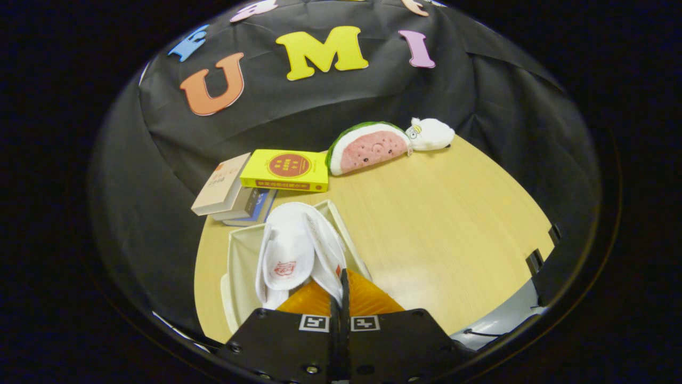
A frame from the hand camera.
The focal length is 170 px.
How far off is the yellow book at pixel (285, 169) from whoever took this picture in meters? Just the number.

0.49

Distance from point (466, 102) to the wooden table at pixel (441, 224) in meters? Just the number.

1.04

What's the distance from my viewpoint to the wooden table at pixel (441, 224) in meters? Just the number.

0.37

